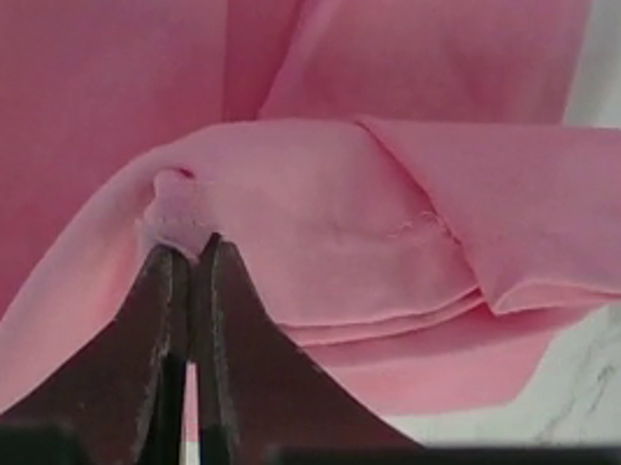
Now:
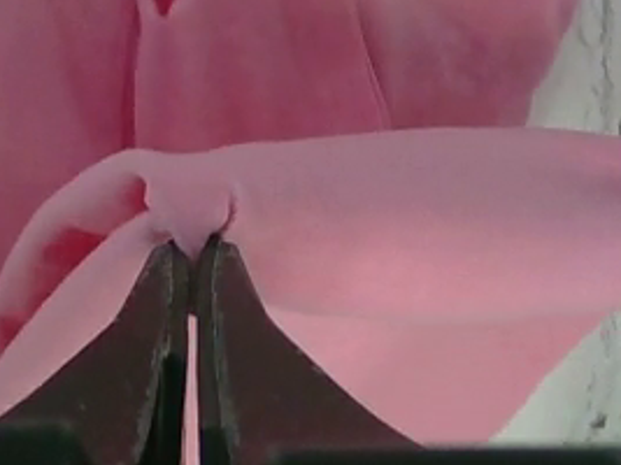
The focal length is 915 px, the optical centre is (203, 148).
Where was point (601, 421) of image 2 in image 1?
out of view
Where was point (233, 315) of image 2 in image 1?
on the gripper
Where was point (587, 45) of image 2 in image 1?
out of view
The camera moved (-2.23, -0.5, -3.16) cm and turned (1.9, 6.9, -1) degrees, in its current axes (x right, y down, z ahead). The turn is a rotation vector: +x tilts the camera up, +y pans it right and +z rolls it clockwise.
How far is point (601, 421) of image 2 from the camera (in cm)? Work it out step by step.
In image 1: out of view, so can't triangulate
Depth ≈ 47.7 cm
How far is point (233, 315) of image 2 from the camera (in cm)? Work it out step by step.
In image 1: it moves with the camera, so can't triangulate
Depth ≈ 10.7 cm
